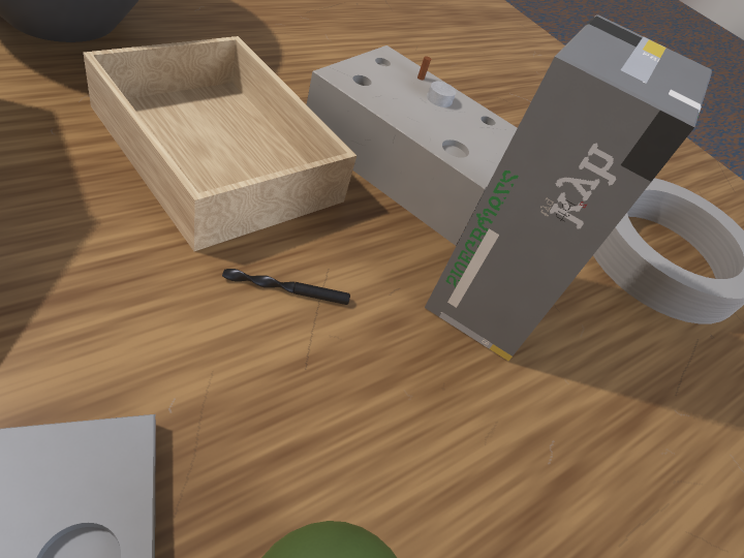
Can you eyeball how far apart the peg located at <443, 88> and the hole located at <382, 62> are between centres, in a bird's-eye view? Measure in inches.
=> 1.8 inches
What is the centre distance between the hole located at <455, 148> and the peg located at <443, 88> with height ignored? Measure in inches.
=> 1.9 inches
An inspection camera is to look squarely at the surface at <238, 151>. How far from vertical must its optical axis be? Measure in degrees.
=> 0°
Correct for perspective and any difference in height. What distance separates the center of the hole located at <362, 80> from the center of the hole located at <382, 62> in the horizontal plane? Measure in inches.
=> 1.2 inches
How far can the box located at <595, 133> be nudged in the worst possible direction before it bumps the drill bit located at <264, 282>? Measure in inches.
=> 1.5 inches
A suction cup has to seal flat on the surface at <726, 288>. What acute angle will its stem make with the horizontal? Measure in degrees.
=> 90°
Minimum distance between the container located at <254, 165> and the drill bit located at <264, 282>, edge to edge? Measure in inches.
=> 0.7 inches
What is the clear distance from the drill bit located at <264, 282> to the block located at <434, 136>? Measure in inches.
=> 3.1 inches
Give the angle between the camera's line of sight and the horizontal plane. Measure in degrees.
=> 46°
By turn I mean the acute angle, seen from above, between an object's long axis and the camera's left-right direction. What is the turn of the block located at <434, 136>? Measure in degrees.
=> 39°
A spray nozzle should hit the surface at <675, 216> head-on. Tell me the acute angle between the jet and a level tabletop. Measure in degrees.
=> 0°
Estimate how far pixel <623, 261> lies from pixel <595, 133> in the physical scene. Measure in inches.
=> 6.1 inches
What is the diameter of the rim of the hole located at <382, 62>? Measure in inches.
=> 0.4 inches
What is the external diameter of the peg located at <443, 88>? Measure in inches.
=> 0.6 inches
